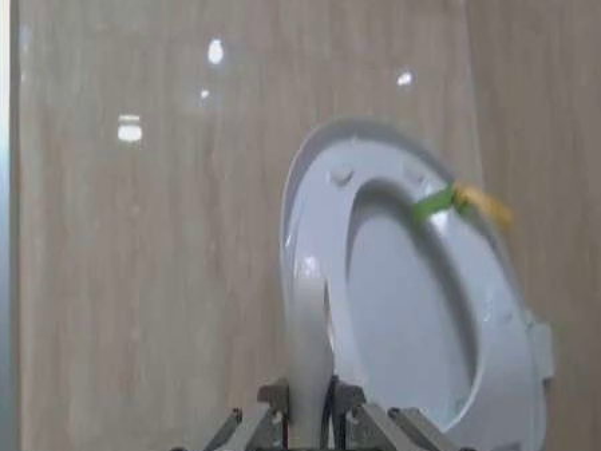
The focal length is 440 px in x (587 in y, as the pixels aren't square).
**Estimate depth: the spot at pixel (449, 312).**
69.6 cm

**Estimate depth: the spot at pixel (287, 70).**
102.7 cm

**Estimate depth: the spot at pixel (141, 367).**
78.8 cm

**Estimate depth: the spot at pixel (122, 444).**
74.7 cm

